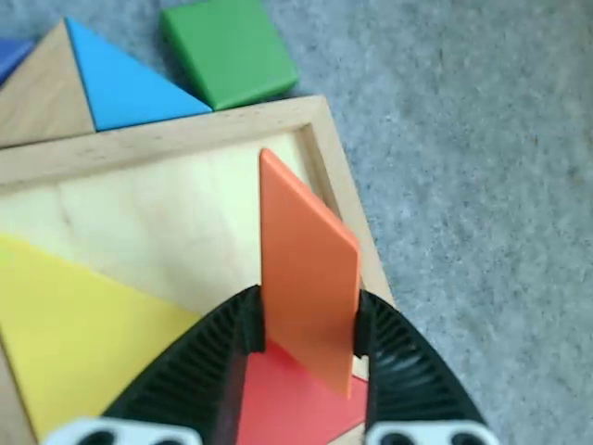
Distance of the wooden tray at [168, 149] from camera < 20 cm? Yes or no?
Yes.
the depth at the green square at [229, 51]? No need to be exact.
Depth: 13 cm.
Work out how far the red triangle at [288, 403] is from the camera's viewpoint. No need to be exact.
Roughly 13 cm from the viewpoint.
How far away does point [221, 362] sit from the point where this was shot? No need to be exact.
9 cm from the camera.
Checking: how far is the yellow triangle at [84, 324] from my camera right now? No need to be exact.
About 11 cm.
